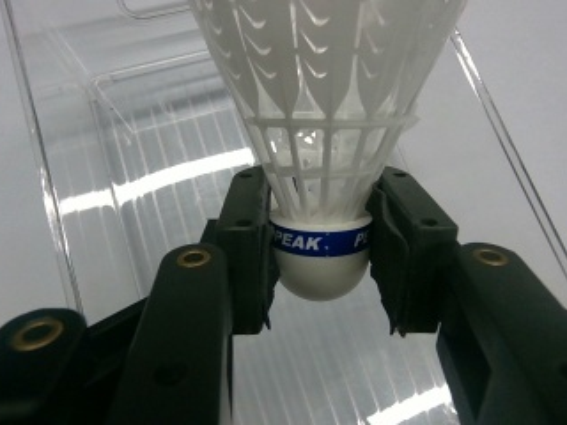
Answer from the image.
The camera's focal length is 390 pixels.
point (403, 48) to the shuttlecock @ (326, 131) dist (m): 0.020
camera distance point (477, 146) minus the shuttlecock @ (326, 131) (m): 0.145
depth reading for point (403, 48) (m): 0.067
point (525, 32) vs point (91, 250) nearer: point (91, 250)
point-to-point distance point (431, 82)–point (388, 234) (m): 0.177
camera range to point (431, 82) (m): 0.229
